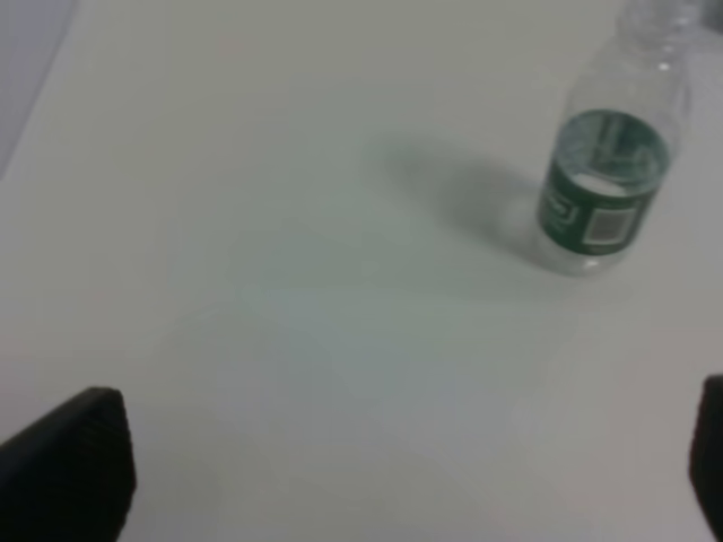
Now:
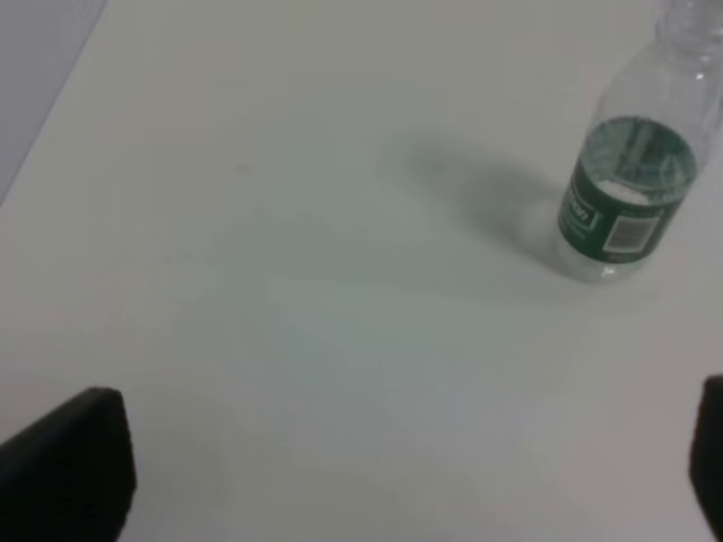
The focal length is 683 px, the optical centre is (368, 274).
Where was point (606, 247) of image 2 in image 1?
[586, 240]
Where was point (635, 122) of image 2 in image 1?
[605, 115]
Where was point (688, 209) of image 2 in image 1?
[665, 196]
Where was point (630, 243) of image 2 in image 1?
[610, 234]
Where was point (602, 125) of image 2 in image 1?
[573, 120]
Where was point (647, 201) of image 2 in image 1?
[624, 192]
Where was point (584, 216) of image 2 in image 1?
[562, 210]
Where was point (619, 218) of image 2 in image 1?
[597, 211]
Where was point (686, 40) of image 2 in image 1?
[649, 31]
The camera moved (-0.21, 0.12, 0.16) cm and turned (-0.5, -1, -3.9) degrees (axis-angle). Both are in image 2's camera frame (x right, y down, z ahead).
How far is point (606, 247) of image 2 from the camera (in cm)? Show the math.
Same point in image 1: (586, 240)
Lens distortion: small
Without the rotation = (586, 240) rotated by (0.5, 1, 3.9) degrees = (601, 249)
Shift in x = 601 - 606 = -5 px, too small to triangulate
Estimated depth: about 40.3 cm
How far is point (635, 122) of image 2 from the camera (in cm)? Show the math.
Same point in image 1: (605, 115)
Lens distortion: small
Without the rotation = (605, 115) rotated by (0.5, 1, 3.9) degrees = (630, 125)
Shift in x = 630 - 635 = -5 px, too small to triangulate
Estimated depth: about 34.1 cm
